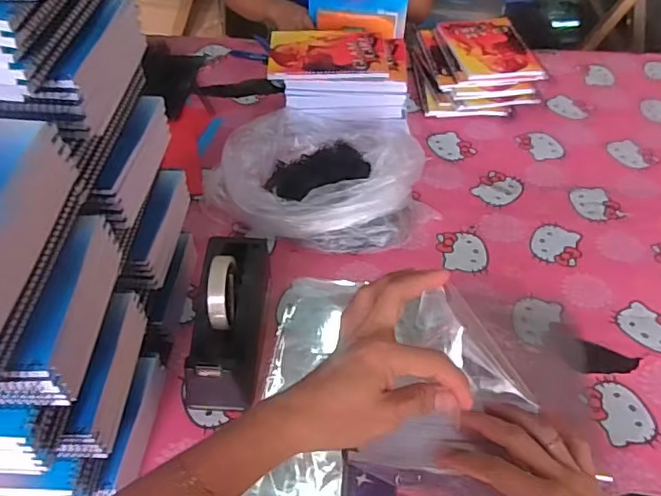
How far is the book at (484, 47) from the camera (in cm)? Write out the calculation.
Opposite edges: (435, 28), (546, 75)
Actual span ≈ 23.1 cm
Apparent span = sqrt((546 - 435)^2 + (75 - 28)^2) = 121 px
Focal length ≈ 550 px
Depth = focal length * actual span / apparent span = 550 * 23.1 / 121 = 105.0 cm
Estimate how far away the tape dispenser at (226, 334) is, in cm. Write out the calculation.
Opposite edges: (237, 237), (216, 410)
Actual span ≈ 20.8 cm
Apparent span = sqrt((237 - 216)^2 + (410 - 237)^2) = 174 px
Depth = focal length * actual span / apparent span = 550 * 20.8 / 174 = 65.7 cm
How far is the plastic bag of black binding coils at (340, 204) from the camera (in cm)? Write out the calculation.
Opposite edges: (204, 185), (427, 211)
Actual span ≈ 34.7 cm
Apparent span = sqrt((427 - 204)^2 + (211 - 185)^2) = 225 px
Depth = focal length * actual span / apparent span = 550 * 34.7 / 225 = 84.8 cm
